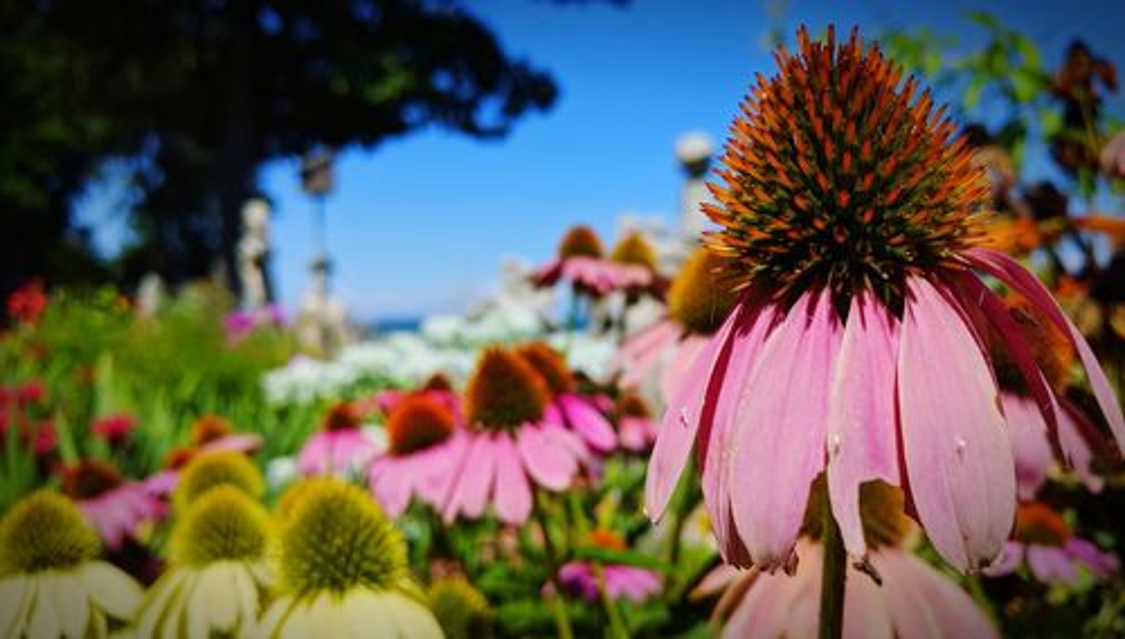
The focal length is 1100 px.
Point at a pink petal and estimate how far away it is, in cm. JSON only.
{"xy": [952, 433], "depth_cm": 13.1}
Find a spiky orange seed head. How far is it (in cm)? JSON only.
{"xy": [842, 176], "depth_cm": 15.1}
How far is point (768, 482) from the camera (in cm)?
13.3
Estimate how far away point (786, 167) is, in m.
0.154
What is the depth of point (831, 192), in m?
0.151
